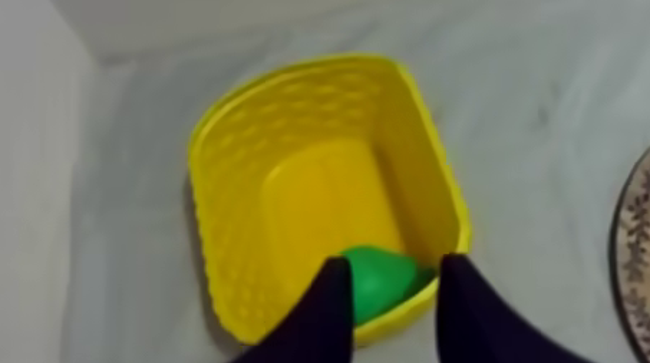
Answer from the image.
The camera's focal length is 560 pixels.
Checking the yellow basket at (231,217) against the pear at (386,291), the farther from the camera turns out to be the yellow basket.
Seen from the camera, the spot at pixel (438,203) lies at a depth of 42.2cm.
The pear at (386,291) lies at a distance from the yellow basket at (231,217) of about 15.7cm.
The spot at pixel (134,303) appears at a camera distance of 52.9cm.
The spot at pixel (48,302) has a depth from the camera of 52.6cm.
